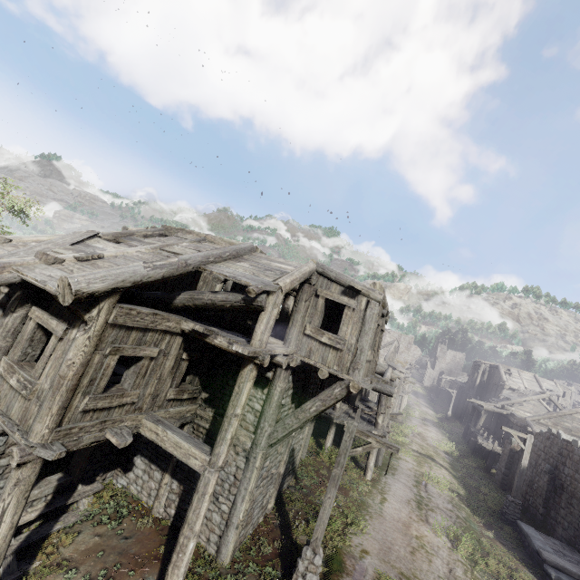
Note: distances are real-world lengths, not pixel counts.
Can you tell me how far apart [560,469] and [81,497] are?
75.8 feet

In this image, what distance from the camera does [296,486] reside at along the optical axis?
12641 mm

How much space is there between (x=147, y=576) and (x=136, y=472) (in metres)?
3.11

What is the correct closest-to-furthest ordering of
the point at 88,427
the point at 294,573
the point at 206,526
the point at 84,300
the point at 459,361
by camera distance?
the point at 84,300, the point at 88,427, the point at 294,573, the point at 206,526, the point at 459,361

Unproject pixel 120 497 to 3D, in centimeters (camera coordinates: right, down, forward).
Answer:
(-551, 678, 945)

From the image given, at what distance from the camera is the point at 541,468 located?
17547mm

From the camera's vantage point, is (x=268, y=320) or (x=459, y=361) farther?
(x=459, y=361)

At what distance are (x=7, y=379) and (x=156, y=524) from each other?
635cm

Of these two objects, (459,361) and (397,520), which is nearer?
(397,520)

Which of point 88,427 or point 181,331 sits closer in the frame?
point 88,427

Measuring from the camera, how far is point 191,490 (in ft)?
29.8

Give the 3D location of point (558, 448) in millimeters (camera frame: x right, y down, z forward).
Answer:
(15679, 9228, 16922)

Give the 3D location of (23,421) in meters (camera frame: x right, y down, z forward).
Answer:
(-5.32, 2.63, 5.78)

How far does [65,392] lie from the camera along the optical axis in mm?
5703

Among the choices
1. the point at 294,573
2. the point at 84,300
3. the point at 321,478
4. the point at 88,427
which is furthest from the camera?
the point at 321,478

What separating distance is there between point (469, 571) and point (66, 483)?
46.4 ft

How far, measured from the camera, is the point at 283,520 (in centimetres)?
1045

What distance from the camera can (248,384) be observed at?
7.11m

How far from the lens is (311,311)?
9359 millimetres

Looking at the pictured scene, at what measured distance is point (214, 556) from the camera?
829 centimetres

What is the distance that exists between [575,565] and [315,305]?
16.2 m

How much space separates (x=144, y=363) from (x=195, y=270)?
2675 mm

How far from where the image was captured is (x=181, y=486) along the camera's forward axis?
9234mm
